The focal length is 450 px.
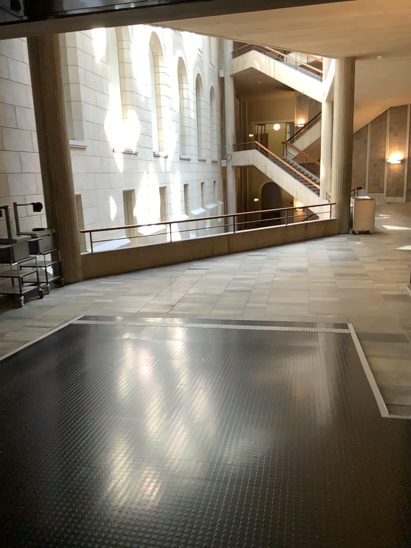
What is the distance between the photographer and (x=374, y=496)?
235 centimetres

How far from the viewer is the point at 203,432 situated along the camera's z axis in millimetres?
3037

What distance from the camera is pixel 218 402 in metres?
3.48

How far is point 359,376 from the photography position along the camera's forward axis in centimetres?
392

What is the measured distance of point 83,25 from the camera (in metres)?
3.34

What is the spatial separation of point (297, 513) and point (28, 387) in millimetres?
2451

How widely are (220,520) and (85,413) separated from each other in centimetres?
147

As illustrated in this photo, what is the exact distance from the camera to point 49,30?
10.7 ft

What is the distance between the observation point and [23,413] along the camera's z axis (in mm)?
3348

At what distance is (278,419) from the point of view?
3174 millimetres

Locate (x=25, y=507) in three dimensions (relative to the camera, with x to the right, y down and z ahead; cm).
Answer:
(-91, 121, 231)

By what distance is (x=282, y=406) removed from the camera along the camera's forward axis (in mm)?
3373

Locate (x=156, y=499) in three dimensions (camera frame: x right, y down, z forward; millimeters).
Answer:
(-251, 1199, 2361)

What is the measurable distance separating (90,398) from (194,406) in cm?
83

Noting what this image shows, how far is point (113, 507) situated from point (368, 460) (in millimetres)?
1465

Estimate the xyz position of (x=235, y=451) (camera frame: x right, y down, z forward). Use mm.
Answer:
(189, 1125, 2785)
